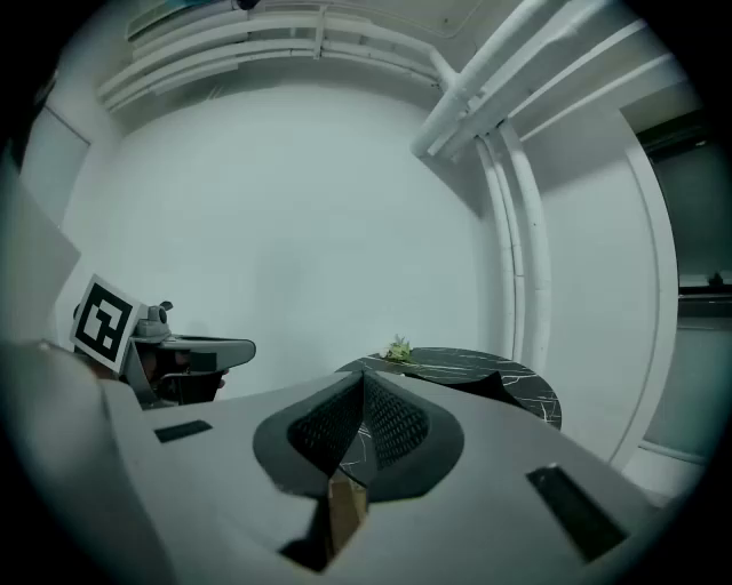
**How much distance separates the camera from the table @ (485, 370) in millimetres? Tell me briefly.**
Maybe 562mm.

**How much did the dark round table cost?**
I can't tell its price from the photo.

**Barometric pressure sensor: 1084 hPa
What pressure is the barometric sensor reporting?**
The barometric sensor reports 1084 hPa.

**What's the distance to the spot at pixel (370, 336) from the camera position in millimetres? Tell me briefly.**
884mm, roughly.

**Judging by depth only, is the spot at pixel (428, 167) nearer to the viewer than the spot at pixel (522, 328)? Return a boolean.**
false

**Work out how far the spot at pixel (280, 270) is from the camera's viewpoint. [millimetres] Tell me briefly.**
Approximately 785mm.

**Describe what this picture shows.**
A fisheye view past a gripper shows a plain white room with pipes along the walls, a dark marbled table with a small green item on it, and a device with a black-and-white square marker on the left.

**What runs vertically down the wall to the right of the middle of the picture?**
White pipes

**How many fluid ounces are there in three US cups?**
Three US cups hold 24 US fluid ounces.

